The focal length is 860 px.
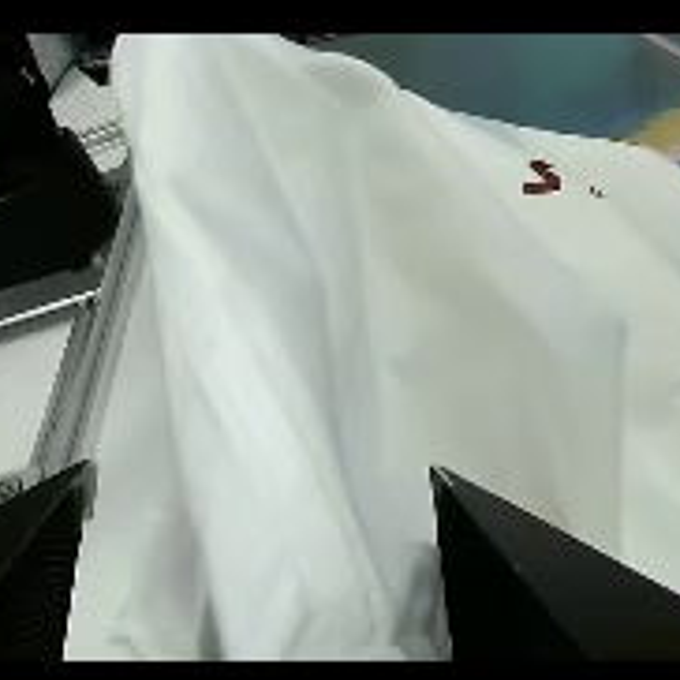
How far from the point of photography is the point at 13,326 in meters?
0.67

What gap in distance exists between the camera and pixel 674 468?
35.1 cm

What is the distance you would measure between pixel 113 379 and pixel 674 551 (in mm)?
382

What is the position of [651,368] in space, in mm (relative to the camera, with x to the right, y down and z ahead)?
(129, 12, 371)

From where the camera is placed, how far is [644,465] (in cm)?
35.6

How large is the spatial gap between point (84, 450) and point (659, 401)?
0.34 metres

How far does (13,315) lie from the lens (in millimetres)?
651

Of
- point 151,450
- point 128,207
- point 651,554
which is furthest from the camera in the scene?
point 128,207

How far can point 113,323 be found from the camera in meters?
0.63

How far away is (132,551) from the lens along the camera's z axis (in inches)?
17.65

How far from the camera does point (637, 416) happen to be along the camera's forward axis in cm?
36.7

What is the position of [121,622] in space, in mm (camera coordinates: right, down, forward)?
(-107, 139, 408)

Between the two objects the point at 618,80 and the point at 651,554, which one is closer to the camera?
the point at 651,554

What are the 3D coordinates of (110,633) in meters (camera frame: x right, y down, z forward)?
(-0.112, 0.144, 0.405)

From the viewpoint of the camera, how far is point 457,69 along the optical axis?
0.67m

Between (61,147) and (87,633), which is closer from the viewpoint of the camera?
(87,633)

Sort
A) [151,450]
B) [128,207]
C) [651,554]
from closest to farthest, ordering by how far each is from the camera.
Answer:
1. [651,554]
2. [151,450]
3. [128,207]

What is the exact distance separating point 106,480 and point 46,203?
24.7cm

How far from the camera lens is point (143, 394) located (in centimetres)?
55.7

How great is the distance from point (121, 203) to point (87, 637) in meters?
0.42

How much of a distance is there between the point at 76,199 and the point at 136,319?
112 millimetres

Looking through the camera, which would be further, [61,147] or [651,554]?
[61,147]

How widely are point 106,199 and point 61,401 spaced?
7.66 inches
